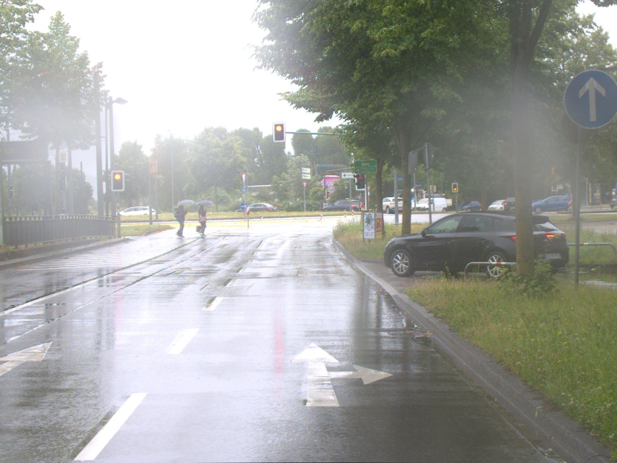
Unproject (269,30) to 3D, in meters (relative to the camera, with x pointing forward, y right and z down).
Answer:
(36.21, -1.07, -5.48)

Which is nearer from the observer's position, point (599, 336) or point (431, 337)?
point (599, 336)

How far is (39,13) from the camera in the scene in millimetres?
37179

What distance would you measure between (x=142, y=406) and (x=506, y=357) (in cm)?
391

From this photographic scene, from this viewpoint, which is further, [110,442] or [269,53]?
[269,53]

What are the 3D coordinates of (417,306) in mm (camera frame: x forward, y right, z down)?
(20372, 1681, 1146)

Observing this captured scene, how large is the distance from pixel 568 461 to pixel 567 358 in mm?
3188

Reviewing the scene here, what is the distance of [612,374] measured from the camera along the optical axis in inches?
407

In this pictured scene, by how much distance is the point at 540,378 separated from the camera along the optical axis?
10.9 metres

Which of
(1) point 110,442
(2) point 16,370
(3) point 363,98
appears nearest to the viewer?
(1) point 110,442

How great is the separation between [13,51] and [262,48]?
296 inches

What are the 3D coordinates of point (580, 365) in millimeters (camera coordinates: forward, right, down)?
(11303, 2327, 1132)

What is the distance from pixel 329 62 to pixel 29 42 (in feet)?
28.9

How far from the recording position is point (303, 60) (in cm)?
3805

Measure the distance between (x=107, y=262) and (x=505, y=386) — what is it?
29193 millimetres

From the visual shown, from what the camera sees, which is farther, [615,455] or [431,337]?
[431,337]

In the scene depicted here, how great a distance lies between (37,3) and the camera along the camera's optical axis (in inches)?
1481

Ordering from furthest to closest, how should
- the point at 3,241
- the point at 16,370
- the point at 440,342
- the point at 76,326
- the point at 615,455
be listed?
the point at 76,326 > the point at 3,241 > the point at 440,342 > the point at 16,370 > the point at 615,455

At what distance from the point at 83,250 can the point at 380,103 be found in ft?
41.0

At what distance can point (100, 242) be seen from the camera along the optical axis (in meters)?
50.1

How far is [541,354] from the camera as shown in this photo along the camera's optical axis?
464 inches

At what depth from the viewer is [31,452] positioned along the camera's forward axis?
8.65 metres

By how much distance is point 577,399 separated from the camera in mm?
9825
